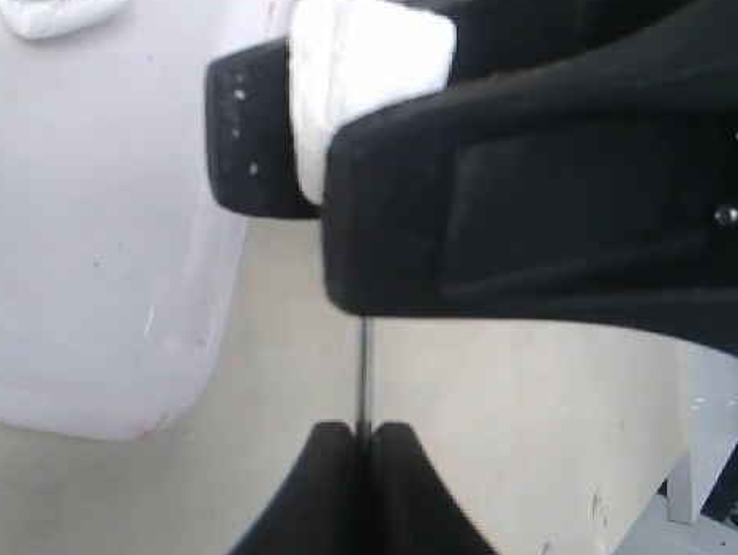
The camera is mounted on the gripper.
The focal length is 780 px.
Query: How far away does the spot at (10, 296) sit from the point where this was shot?
Result: 17.4 cm.
Query: Of the two, the spot at (46, 430) and the spot at (400, 135), which one is farther back?
Result: The spot at (46, 430).
Query: How far is the spot at (46, 430) from the spot at (331, 7)?
Result: 12.5 cm.
Query: Of the two, the spot at (331, 7) and the spot at (81, 551), which is closest to the camera?
Result: The spot at (331, 7).
Query: Is the separation between the spot at (501, 247) and the camera under 5 cm?
Result: No.
Query: Camera distance of the spot at (52, 405)?
Result: 17.7 cm.
